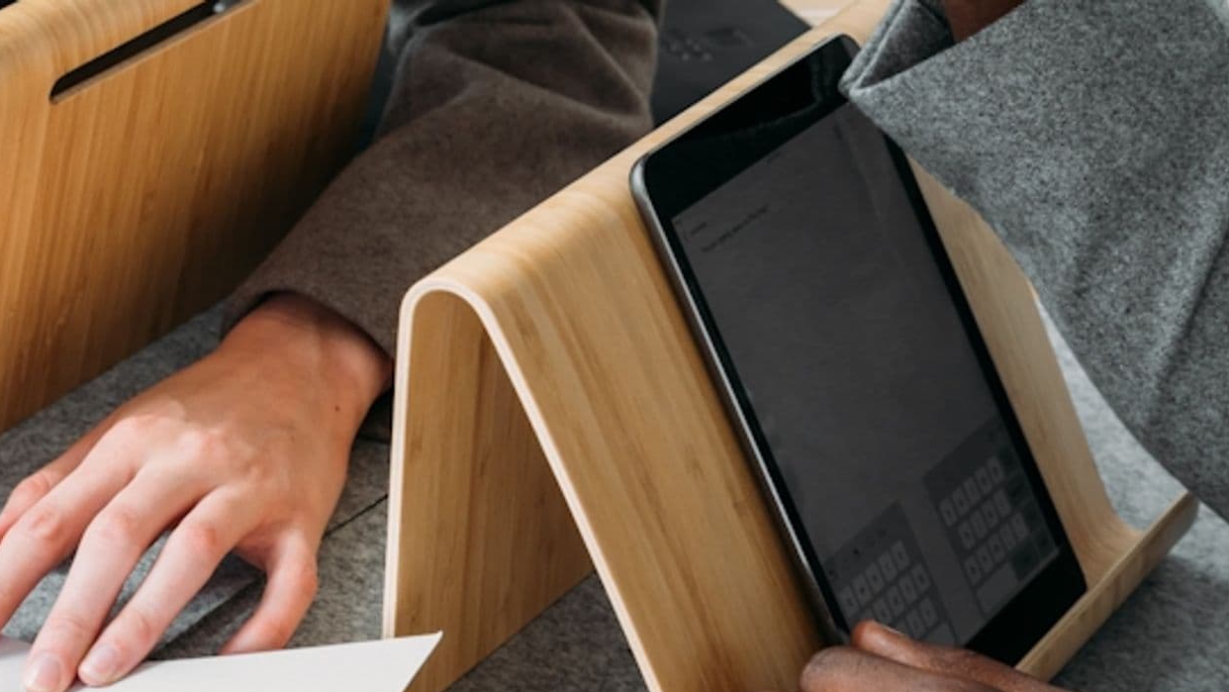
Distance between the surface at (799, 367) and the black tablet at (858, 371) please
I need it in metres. 0.028 m
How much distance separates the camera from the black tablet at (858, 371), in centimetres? 89.3 cm
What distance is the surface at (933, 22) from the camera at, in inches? 33.7 in
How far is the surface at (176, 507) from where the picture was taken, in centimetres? 92.7 cm
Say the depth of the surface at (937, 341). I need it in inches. 36.8 in
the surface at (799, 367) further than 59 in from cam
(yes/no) no
